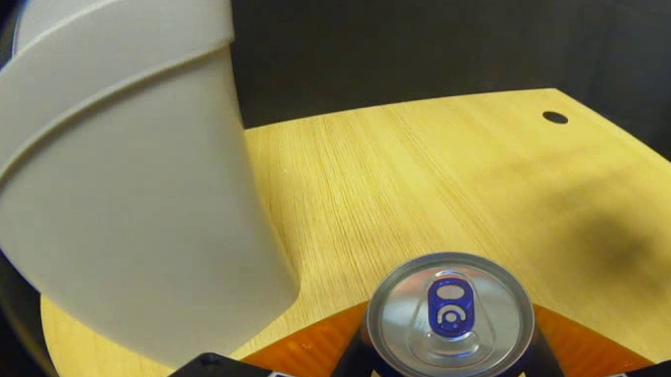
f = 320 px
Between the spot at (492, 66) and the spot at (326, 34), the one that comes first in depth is the spot at (326, 34).
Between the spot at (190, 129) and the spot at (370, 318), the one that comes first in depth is the spot at (370, 318).
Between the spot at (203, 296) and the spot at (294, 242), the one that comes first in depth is the spot at (203, 296).
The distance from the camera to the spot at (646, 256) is 9 inches.
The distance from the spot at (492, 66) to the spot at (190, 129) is 24 inches.
